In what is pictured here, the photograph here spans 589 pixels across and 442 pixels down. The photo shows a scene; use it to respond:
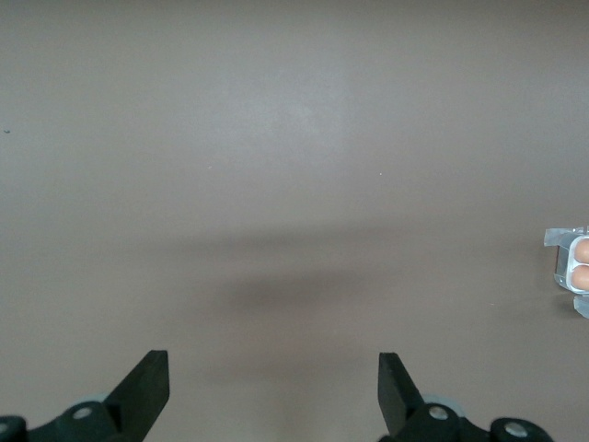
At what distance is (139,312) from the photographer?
1.963ft

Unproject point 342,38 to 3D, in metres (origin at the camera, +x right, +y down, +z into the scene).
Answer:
(0.069, -0.285, 0.541)

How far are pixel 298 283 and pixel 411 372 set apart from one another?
26.5 cm

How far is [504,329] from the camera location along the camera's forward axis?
2.068ft

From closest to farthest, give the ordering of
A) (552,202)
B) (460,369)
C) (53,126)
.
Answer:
1. (53,126)
2. (552,202)
3. (460,369)

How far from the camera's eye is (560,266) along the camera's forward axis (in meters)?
0.61

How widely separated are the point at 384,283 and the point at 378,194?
15.1 cm

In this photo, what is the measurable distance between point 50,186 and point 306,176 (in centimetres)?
40.5

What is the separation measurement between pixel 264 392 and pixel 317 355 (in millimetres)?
117

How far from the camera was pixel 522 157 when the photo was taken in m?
0.58

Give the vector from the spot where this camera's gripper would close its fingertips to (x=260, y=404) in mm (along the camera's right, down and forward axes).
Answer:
(-55, 259, 471)

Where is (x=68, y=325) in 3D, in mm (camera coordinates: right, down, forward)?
(-386, 170, 597)

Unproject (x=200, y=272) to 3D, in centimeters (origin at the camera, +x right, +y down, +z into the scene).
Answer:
(-16.1, 7.8, 59.1)

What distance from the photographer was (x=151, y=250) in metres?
0.58

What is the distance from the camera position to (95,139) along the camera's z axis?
21.64 inches

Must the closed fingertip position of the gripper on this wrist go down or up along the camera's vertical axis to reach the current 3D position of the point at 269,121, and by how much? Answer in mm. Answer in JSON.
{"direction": "up", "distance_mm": 224}

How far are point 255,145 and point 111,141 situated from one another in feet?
0.73

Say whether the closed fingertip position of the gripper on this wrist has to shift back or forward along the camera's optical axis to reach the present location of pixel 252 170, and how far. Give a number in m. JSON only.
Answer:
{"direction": "forward", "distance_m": 0.403}

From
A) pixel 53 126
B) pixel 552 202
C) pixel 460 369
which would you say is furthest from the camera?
pixel 460 369

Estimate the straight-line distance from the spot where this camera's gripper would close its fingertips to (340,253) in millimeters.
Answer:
439

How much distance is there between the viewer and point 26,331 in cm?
59.5

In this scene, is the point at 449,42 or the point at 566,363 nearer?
the point at 449,42

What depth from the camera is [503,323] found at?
0.63 m

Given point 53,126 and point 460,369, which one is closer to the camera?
point 53,126

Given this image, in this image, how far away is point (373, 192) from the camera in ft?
1.91

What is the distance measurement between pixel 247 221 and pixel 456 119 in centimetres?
37.5

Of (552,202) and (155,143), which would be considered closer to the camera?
(155,143)
